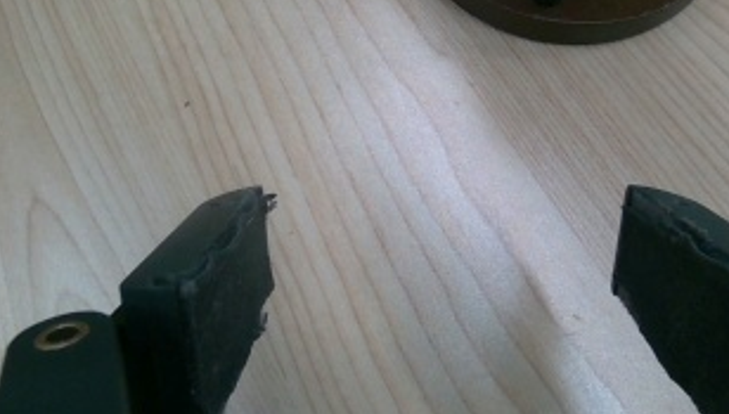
pixel (140, 183) depth estimate: 15.4 cm
farther from viewpoint pixel (398, 346) vs pixel (242, 41): pixel (242, 41)
sensor-to-pixel (107, 39) distance: 17.2 cm
distance from pixel (543, 209) to pixel (398, 346): 5.5 cm
depth of pixel (157, 121): 16.0 cm
nearer to lens (pixel (259, 318) / pixel (543, 209)): pixel (259, 318)
